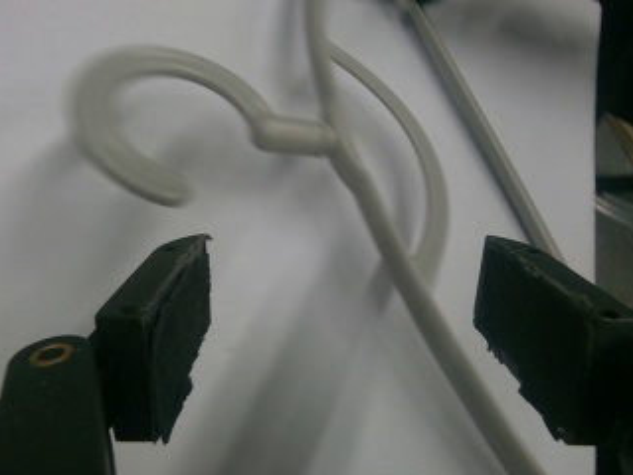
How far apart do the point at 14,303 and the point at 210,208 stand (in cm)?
6.9

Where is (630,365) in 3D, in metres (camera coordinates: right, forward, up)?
(0.050, 0.068, -0.020)

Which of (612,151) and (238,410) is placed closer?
(238,410)

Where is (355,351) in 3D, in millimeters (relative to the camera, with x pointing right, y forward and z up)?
(13, 148, -39)

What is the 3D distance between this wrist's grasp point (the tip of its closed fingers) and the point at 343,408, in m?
0.053

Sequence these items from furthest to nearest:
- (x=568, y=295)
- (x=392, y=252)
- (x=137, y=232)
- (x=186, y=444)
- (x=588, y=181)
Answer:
(x=588, y=181), (x=392, y=252), (x=137, y=232), (x=186, y=444), (x=568, y=295)

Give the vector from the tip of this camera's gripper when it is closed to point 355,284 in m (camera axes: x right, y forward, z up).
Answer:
(0.007, 0.048, -0.010)

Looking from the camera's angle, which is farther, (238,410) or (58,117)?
(58,117)

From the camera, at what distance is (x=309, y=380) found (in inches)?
5.44

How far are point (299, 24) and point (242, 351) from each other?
0.603ft

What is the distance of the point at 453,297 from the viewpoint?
0.171 meters

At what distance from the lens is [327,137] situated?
0.190 m

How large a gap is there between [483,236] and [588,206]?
71 millimetres

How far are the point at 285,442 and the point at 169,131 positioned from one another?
125 mm

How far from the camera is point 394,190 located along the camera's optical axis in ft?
0.625

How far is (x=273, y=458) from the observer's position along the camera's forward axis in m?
0.124

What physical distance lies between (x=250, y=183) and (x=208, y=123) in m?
0.034

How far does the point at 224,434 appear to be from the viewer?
12.4 centimetres

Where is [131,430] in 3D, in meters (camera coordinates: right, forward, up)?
(-0.030, 0.069, -0.031)

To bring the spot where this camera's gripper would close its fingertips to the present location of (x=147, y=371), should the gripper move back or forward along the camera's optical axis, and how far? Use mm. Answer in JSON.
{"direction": "back", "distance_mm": 47}

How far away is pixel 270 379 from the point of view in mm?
135

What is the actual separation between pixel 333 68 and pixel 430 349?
149mm

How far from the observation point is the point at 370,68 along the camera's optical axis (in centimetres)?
23.2

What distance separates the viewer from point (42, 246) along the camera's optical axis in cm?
13.6

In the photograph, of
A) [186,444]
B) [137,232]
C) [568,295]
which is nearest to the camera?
[568,295]

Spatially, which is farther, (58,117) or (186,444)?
(58,117)

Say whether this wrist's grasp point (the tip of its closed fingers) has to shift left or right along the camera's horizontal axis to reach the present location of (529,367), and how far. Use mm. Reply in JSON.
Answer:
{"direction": "right", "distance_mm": 34}
